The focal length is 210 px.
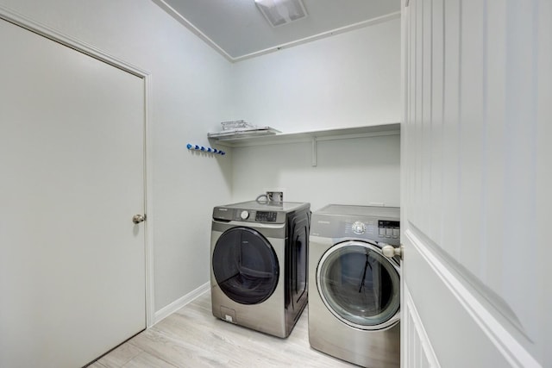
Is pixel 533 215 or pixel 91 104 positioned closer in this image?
pixel 533 215

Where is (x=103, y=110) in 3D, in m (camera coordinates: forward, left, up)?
(1.45, 1.17, 0.50)

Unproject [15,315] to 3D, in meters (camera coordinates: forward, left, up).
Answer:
(1.11, 1.36, -0.69)

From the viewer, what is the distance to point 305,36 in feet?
7.30

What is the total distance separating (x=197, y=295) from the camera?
2197mm

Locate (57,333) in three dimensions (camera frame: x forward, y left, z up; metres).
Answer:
(1.25, 1.28, -0.88)

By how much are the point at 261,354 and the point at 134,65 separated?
90.8 inches

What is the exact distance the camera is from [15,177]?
112 cm

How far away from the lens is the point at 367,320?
1322 millimetres

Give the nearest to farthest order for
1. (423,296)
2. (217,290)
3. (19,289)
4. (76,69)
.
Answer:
(423,296) → (19,289) → (76,69) → (217,290)

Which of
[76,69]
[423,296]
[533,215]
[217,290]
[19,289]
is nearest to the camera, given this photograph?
[533,215]

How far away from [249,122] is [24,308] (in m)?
2.27

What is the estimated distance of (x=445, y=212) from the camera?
0.43 m

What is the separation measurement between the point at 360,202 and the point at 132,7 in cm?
249

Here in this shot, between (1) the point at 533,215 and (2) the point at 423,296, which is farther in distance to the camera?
(2) the point at 423,296

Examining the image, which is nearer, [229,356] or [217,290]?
[229,356]

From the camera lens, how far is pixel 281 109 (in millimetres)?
2426

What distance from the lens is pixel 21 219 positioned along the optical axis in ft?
3.73

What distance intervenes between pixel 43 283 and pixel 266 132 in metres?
1.84

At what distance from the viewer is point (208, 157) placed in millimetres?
2334

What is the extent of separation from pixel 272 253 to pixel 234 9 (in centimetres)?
207

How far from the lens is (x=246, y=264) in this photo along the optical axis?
173 centimetres

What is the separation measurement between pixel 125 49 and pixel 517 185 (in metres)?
2.18
